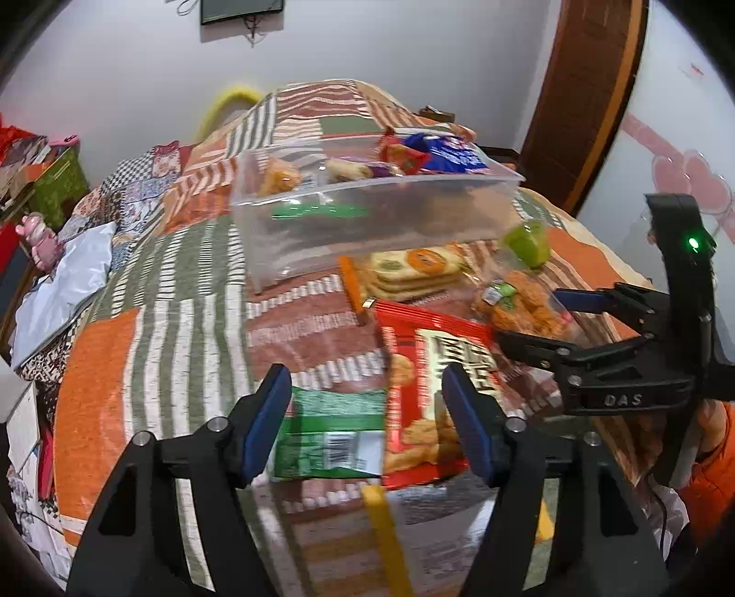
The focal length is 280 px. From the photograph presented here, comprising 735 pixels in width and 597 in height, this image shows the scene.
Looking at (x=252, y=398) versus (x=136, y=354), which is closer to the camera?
(x=252, y=398)

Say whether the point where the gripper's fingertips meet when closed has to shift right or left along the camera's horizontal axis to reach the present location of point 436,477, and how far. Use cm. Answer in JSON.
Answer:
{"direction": "right", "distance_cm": 3.2}

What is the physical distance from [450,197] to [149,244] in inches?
12.40

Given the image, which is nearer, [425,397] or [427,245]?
[425,397]

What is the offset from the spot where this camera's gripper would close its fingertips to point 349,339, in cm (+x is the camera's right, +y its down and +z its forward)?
(-1.2, -0.7, 5.4)

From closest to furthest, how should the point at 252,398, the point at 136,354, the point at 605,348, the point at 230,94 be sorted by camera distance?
the point at 252,398 < the point at 605,348 < the point at 136,354 < the point at 230,94

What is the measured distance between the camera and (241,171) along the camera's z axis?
0.207 meters

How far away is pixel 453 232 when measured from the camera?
0.247m

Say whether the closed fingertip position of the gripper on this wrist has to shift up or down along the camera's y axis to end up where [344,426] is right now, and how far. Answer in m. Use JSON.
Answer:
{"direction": "down", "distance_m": 0.031}

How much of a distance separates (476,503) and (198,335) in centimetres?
21.1

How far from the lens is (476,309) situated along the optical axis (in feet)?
0.659

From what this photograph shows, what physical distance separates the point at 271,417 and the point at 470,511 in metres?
0.094

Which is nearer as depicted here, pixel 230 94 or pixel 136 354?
pixel 136 354

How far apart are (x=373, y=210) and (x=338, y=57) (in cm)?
149.4

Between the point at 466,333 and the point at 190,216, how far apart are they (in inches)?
13.84

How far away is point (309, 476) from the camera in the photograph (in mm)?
126

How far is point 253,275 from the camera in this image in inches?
7.97

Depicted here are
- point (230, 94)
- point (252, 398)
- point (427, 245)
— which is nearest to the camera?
point (252, 398)

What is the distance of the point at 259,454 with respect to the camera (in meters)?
0.071

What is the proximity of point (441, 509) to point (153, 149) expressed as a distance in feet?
3.636

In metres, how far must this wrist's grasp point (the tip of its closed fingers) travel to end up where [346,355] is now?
0.049

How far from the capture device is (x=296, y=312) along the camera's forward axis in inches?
7.69

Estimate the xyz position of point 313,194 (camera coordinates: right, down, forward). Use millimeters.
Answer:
(-36, -67, 174)

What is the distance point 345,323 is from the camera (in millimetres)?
192

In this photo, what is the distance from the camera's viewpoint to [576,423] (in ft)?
0.442

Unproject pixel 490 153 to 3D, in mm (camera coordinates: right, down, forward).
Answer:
(999, -1171, 1946)

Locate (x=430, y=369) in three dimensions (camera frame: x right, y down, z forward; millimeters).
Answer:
(32, 38, 142)
